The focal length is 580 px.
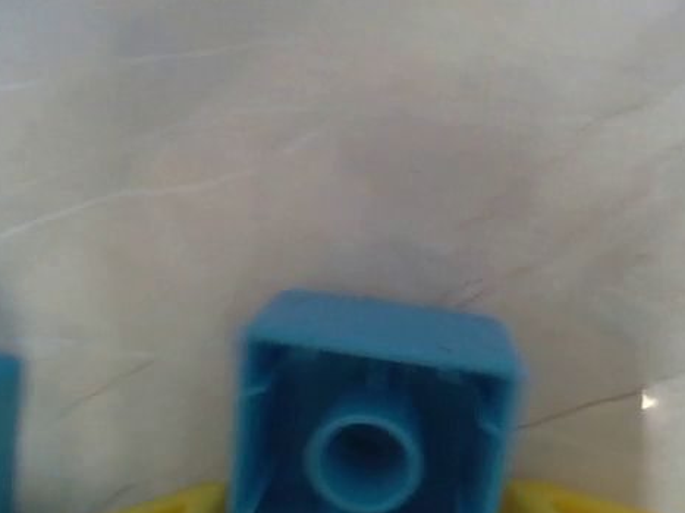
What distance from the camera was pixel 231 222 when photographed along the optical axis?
0.283 feet

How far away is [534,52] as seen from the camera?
77 mm

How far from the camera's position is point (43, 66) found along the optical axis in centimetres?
8.6

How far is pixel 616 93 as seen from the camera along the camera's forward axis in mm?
76

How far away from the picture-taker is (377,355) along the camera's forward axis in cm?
6.6

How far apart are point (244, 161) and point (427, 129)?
2.6 centimetres

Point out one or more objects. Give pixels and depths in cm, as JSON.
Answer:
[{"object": "light blue brick", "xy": [368, 452], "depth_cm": 7.5}]

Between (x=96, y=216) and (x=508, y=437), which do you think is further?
(x=96, y=216)

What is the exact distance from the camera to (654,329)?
0.081 m

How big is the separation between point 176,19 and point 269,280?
0.127 ft

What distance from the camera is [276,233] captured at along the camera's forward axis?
0.281ft

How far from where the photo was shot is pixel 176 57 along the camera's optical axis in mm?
83

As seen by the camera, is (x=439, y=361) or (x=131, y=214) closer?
(x=439, y=361)

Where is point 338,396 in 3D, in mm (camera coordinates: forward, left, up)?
(74, 1, -18)

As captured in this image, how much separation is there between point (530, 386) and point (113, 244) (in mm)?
67

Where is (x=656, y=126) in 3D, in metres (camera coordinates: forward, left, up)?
(0.076, -0.042, 0.017)

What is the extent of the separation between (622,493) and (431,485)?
0.034m
